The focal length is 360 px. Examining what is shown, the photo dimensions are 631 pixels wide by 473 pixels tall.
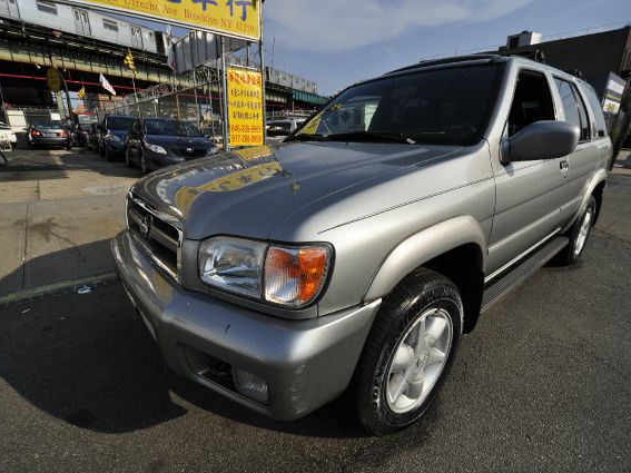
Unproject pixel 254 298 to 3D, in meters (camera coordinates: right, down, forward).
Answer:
(-0.22, 0.22, 1.29)

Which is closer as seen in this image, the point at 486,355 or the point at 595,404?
the point at 595,404

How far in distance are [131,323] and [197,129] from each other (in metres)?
8.14

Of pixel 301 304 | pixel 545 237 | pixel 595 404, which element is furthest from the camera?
pixel 545 237

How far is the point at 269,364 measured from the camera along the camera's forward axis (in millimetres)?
1190

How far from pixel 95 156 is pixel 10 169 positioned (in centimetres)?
527

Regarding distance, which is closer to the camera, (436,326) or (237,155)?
(436,326)

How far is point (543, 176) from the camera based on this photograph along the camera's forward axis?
2.44 metres

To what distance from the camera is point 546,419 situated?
72.5 inches

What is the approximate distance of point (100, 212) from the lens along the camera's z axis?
17.7 feet

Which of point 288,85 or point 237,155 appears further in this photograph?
point 288,85

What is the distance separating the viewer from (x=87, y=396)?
1.94 meters

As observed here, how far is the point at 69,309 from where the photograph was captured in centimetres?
281

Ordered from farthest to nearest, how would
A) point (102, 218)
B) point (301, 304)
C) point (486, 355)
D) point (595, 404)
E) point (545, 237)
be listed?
point (102, 218) → point (545, 237) → point (486, 355) → point (595, 404) → point (301, 304)

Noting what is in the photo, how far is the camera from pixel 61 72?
32.9 m

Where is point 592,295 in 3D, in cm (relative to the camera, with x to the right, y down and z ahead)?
(246, 52, 325)

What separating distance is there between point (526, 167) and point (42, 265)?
4.26m

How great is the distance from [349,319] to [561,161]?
2.32 metres

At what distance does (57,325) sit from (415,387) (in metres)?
2.52

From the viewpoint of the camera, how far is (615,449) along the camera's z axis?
65.9 inches

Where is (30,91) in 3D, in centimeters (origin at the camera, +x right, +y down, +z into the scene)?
(-3202, -1625, 4018)

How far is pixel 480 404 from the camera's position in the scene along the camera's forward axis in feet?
6.38

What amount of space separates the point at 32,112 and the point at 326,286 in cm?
3848
